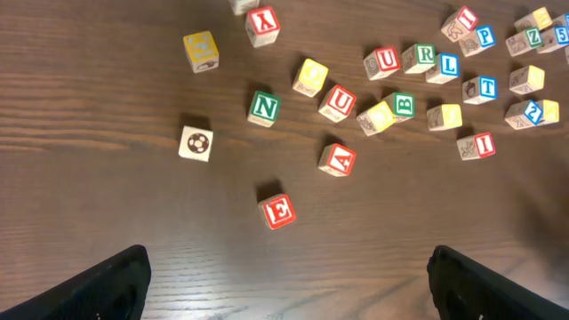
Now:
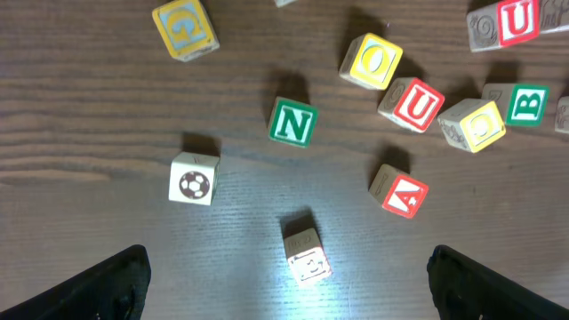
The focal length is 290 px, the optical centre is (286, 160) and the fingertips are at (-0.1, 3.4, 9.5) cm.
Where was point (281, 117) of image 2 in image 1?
[258, 102]
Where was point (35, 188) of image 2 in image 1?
[69, 153]
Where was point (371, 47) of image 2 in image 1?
[310, 66]
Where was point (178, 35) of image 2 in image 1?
[197, 50]
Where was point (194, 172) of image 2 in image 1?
[198, 134]
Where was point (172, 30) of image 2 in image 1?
[194, 47]
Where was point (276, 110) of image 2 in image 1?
[254, 97]
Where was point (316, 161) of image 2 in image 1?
[280, 142]
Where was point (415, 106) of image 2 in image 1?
[339, 100]
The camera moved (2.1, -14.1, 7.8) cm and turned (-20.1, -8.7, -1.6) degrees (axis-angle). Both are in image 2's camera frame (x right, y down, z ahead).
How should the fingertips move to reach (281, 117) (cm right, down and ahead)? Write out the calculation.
Same point in image 1: (258, 102)
Lens distortion: small
Without the rotation = (258, 102) rotated by (20.1, 8.7, 1.6) degrees = (305, -17)
Shift in y = -17 - 117 = -134 px
Pixels from centre = -17 - 160 = -177 px
Depth = (focal length * move down - pixels from centre * move ahead) / shift = (290 * (-14.1) - (-177) * 7.8) / (-134) = (-4089 - (-1380.6)) / (-134) = -2708.4 / (-134) = 20.2 cm
Right of the camera = (x - centre x) * depth / focal length = (281 - 286) * 20.2 / 290 = -0.3 cm
Down from the camera = (y - centre y) * depth / focal length = (117 - 160) * 20.2 / 290 = -3.0 cm
Offset = (right, down, depth) - fingertips = (-0.3, -3.0, 20.2) - (-0.1, 3.4, 9.5) = (-0.2, -6.4, 10.7) cm
Would the fingertips close on that exact spot? no
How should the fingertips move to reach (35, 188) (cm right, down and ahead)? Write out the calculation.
Same point in image 1: (69, 153)
Lens distortion: small
Without the rotation = (69, 153) rotated by (20.1, 8.7, 1.6) degrees = (120, 46)
Shift in y = 46 - 188 = -142 px
Pixels from centre = 46 - 160 = -114 px
Depth = (focal length * move down - pixels from centre * move ahead) / shift = (290 * (-14.1) - (-114) * 7.8) / (-142) = (-4089 - (-889.2)) / (-142) = -3199.8 / (-142) = 22.5 cm
Right of the camera ≈ -19.8 cm
Down from the camera ≈ 2.2 cm
Offset = (right, down, depth) - fingertips = (-19.8, 2.2, 22.5) - (-0.1, 3.4, 9.5) = (-19.7, -1.2, 13.0) cm
Would the fingertips close on that exact spot? no
